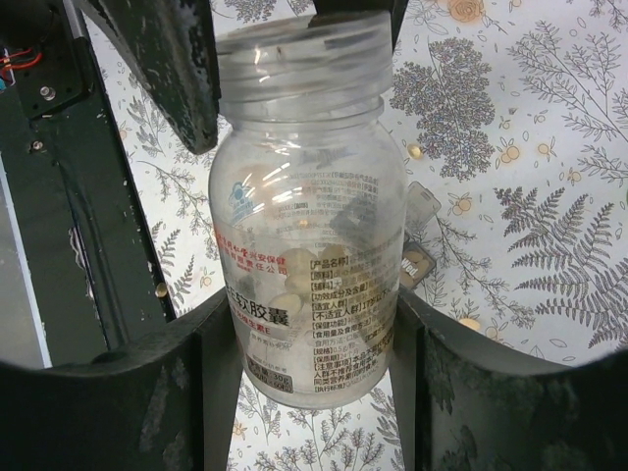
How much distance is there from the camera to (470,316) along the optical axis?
1.008 ft

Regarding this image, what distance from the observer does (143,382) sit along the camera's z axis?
0.061 metres

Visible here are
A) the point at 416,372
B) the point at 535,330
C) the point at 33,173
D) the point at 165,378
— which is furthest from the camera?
the point at 33,173

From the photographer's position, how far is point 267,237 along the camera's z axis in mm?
83

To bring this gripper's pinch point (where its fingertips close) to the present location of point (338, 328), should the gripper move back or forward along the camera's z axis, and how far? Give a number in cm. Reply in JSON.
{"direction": "back", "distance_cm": 5.4}

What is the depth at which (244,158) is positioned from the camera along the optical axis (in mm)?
82

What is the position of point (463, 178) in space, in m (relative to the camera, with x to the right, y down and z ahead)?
(0.123, -0.052, 0.324)

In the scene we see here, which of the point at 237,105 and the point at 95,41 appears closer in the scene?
the point at 237,105

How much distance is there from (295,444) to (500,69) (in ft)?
1.194

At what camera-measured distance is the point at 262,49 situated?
0.068 meters

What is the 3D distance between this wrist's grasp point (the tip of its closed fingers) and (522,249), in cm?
23.1

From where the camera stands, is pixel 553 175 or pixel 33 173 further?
pixel 33 173

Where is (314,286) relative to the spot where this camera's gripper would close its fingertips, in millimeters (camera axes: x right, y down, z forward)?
(1, -9, -62)

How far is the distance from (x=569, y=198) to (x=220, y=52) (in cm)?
32.4

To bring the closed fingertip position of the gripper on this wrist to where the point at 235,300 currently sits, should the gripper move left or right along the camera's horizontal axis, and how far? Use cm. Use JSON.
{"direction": "left", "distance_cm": 2.0}

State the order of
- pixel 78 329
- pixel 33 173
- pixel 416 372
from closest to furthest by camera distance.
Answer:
pixel 416 372 < pixel 78 329 < pixel 33 173

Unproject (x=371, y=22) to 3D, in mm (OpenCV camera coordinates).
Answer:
(10, -41, 73)

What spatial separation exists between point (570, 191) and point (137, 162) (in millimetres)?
388

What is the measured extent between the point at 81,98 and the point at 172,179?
0.137m

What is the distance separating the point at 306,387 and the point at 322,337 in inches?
0.72

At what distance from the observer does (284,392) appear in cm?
10.6

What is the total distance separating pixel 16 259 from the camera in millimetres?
376

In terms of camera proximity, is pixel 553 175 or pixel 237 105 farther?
pixel 553 175

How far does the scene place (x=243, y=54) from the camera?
7.0 cm

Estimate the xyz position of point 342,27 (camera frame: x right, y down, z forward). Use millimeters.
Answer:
(4, -38, 68)

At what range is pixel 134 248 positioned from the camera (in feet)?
1.178

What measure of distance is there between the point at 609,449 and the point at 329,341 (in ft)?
0.211
